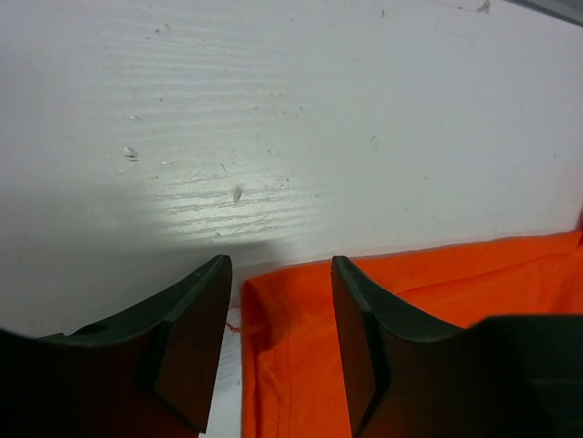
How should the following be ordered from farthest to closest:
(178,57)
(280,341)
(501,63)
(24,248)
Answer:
(501,63)
(280,341)
(178,57)
(24,248)

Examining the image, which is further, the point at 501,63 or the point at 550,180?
the point at 550,180

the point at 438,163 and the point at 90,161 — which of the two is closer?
the point at 90,161

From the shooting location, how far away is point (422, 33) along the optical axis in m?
0.201

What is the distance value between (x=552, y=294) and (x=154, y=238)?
33.6cm

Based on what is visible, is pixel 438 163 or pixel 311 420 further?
pixel 438 163

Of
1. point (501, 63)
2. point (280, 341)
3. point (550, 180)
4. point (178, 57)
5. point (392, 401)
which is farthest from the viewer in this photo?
point (550, 180)

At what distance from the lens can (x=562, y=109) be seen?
30.6 cm

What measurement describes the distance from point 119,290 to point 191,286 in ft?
0.124

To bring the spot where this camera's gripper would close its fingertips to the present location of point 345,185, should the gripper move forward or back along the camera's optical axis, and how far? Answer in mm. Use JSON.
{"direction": "forward", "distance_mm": 30}

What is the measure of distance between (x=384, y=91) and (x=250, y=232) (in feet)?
0.349

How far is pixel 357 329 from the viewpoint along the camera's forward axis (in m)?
0.087

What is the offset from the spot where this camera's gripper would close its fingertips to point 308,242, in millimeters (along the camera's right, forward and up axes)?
(13, 20, 8)

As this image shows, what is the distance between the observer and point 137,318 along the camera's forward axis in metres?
0.083

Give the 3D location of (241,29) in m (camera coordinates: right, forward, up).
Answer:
(-0.021, 0.143, 0.079)

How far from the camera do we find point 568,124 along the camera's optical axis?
316mm

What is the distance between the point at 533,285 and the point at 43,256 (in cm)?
33.0

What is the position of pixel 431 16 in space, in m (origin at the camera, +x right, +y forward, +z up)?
(0.080, 0.204, 0.120)

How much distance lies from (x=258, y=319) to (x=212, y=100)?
9.3 cm

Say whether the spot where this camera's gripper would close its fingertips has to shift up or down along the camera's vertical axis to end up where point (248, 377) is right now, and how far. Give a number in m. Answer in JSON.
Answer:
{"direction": "down", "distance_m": 0.051}

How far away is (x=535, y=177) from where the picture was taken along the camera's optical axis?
0.289 metres

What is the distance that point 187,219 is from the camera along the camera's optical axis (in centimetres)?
13.8

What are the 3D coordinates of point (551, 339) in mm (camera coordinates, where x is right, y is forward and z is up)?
(24, 33, -11)

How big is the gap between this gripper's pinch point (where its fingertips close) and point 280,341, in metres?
0.039

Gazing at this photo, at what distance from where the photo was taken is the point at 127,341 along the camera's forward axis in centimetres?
6.1

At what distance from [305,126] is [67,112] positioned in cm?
9.3

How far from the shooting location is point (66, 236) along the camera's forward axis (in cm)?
11.6
